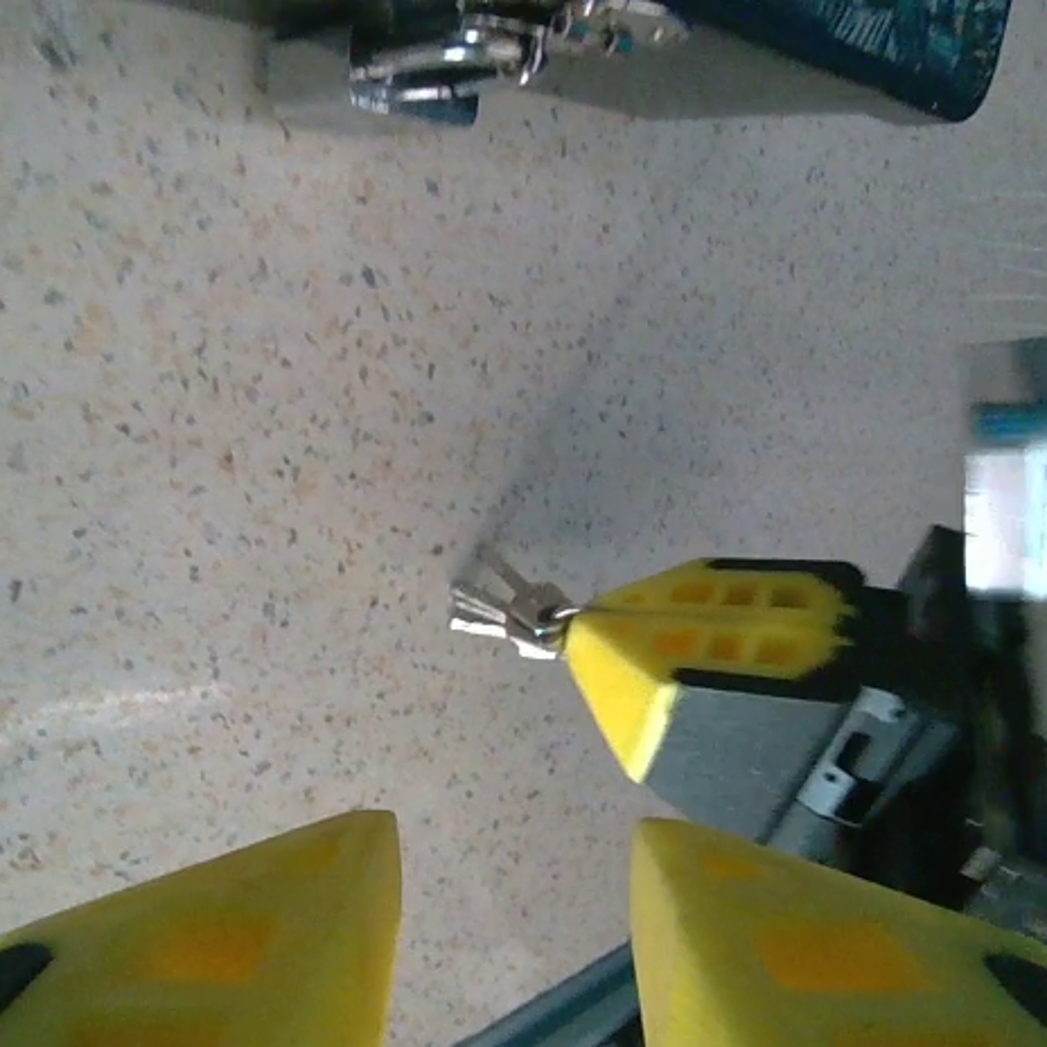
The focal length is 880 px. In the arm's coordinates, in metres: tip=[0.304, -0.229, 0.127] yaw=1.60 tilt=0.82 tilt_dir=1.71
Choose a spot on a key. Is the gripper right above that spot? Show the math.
Key: at (513, 614)
Spot straight below the gripper: (76, 556)
Gap right in the image ≈ 0.115 m
Gap up in the image ≈ -0.054 m
Image right, in the arm's axes = (cos(yaw), sin(yaw)) = (cos(1.60), sin(1.60)) = (-0.029, 1.000)
Image up, in the arm's axes = (-sin(yaw), cos(yaw)) = (-1.000, -0.029)
Move = gap right × image right + gap up × image up = 0.115 × (-0.029, 1.000) + (-0.054) × (-1.000, -0.029) = (0.051, 0.117) m
Target = tip + move = (0.304, -0.229) + (0.051, 0.117) = (0.355, -0.112) m
Length of the move = √(0.051² + 0.117²) = 0.128 m
Lined up (within 0.02 m)? 0.128 ≥ 0.02, so no
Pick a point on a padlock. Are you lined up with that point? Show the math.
Padlock: at (445, 66)
Spot straight below the gripper: (76, 556)
Gap right in the image ≈ 0.054 m
Gap up in the image ≈ 0.083 m
Image right, in the arm's axes = (cos(yaw), sin(yaw)) = (cos(1.60), sin(1.60)) = (-0.029, 1.000)
Image up, in the arm's axes = (-sin(yaw), cos(yaw)) = (-1.000, -0.029)
Move = gap right × image right + gap up × image up = 0.054 × (-0.029, 1.000) + 0.083 × (-1.000, -0.029) = (-0.085, 0.052) m
Target = tip + move = (0.304, -0.229) + (-0.085, 0.052) = (0.219, -0.177) m
Length of the move = √((-0.085)² + 0.052²) = 0.100 m
Lined up (within 0.02 m)? 0.100 ≥ 0.02, so no
